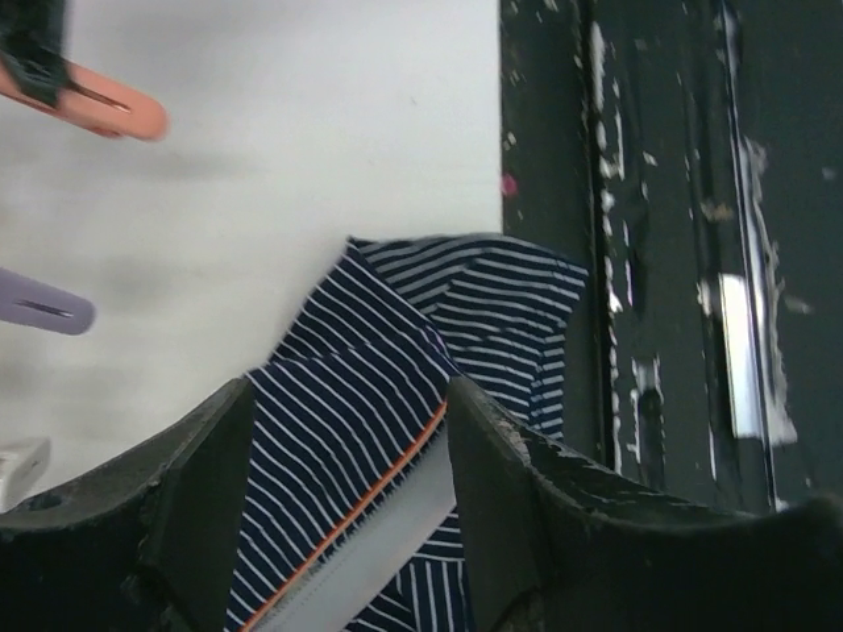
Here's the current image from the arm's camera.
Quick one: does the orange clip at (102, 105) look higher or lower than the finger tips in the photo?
The orange clip at (102, 105) is higher in the photo.
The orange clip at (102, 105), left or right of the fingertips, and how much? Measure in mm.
Approximately 77 mm left.
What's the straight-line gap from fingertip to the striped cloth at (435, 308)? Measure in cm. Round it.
It's 11 cm.
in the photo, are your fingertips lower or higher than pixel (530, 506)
The fingertips are higher in the photo.
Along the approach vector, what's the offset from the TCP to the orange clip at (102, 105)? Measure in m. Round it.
That'd be 0.08 m.
